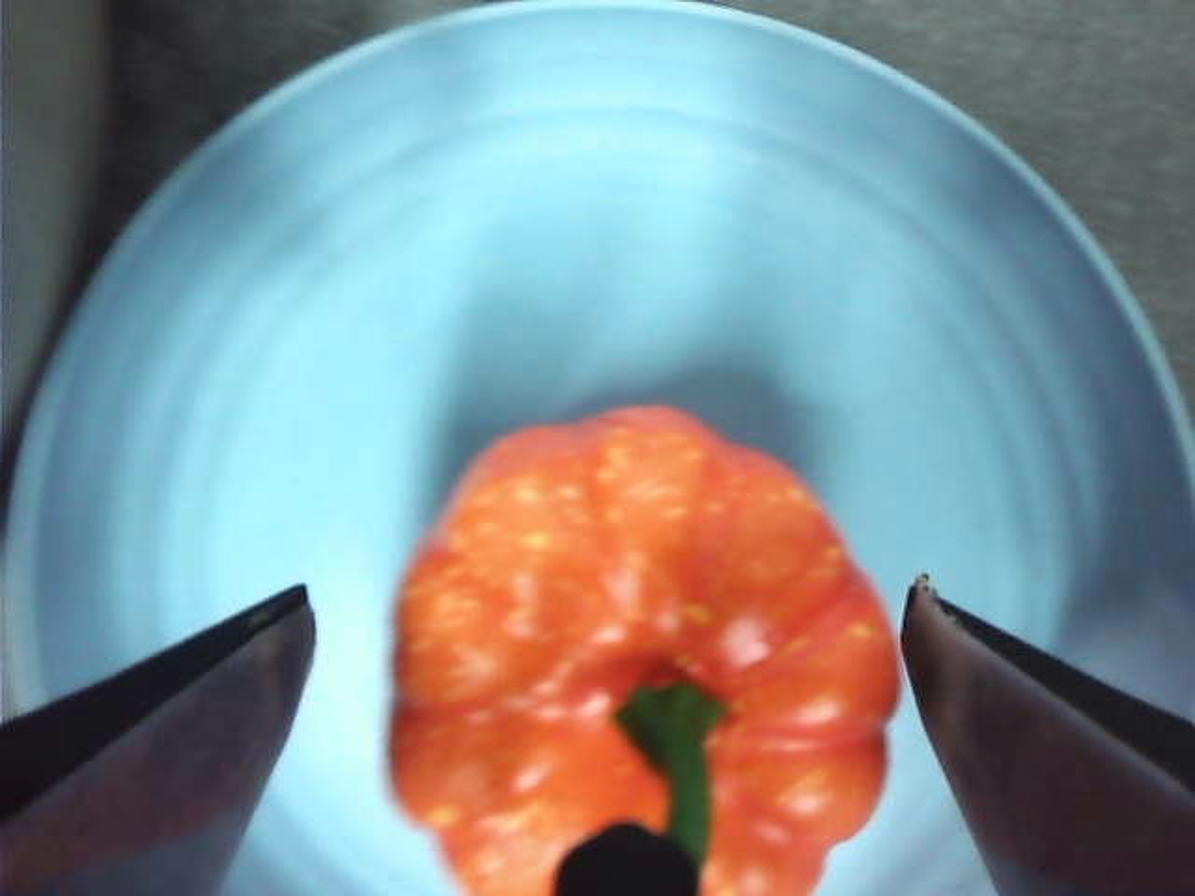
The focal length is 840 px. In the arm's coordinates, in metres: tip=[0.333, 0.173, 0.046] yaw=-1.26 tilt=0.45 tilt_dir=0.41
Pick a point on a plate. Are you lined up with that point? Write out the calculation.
Plate: at (562, 245)
Where the gripper would land: (611, 608)
Error right in the image ~ -0.012 m
Error up in the image ~ 0.068 m
Image right, in the arm's axes = (cos(yaw), sin(yaw)) = (cos(-1.26), sin(-1.26)) = (0.306, -0.952)
Image up, in the arm's axes = (-sin(yaw), cos(yaw)) = (0.952, 0.306)
Move = error right * image right + error up * image up = -0.012 * (0.306, -0.952) + 0.068 * (0.952, 0.306) = (0.061, 0.032) m
Target = tip + move = (0.333, 0.173) + (0.061, 0.032) = (0.394, 0.205) m
Distance to move = sqrt(0.061**2 + 0.032**2) = 0.069 m
Lined up (within 0.02 m)? 0.069 >= 0.02, so no
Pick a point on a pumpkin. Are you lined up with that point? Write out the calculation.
Pumpkin: at (645, 618)
Where the gripper would land: (611, 608)
Error right in the image ~ 0.006 m
Error up in the image ~ 0.002 m
Image right, in the arm's axes = (cos(yaw), sin(yaw)) = (cos(-1.26), sin(-1.26)) = (0.306, -0.952)
Image up, in the arm's axes = (-sin(yaw), cos(yaw)) = (0.952, 0.306)
Move = error right * image right + error up * image up = 0.006 * (0.306, -0.952) + 0.002 * (0.952, 0.306) = (0.004, -0.005) m
Target = tip + move = (0.333, 0.173) + (0.004, -0.005) = (0.337, 0.168) m
Distance to move = sqrt(0.004**2 + (-0.005)**2) = 0.006 m
Lined up (within 0.02 m)? 0.006 < 0.02, so yes
